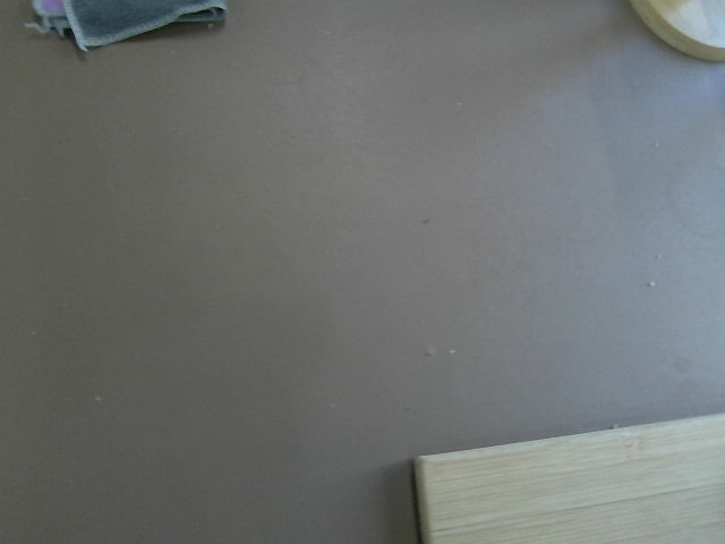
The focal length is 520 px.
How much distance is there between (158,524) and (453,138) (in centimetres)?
32.6

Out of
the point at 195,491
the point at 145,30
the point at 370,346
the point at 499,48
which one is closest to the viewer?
the point at 195,491

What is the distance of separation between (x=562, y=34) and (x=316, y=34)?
0.210 meters

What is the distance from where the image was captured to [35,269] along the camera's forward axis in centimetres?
32.7

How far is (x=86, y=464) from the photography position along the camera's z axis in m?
0.304

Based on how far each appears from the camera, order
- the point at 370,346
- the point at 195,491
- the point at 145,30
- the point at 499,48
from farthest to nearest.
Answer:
the point at 499,48 → the point at 145,30 → the point at 370,346 → the point at 195,491

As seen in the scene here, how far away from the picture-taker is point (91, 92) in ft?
1.190

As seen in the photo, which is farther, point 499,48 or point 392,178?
point 499,48

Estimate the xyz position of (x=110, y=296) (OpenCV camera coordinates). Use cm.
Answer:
(-16.0, 1.6, 33.0)

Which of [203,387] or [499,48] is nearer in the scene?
[203,387]

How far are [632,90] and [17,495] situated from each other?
528 millimetres

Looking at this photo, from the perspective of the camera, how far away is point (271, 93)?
15.20 inches

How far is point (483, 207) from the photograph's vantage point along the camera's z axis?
39.0 centimetres

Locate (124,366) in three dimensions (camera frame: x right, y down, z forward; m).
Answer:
(-0.147, 0.059, 0.321)

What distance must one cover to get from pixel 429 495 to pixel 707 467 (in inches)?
7.57

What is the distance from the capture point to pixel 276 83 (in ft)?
1.277

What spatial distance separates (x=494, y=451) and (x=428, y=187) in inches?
7.39

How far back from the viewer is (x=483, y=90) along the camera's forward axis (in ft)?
1.369

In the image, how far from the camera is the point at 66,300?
1.067ft

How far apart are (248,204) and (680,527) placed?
353 mm

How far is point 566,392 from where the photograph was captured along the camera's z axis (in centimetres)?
36.4

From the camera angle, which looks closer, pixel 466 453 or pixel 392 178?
pixel 466 453

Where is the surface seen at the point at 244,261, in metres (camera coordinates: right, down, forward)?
(-0.080, -0.006, 0.350)
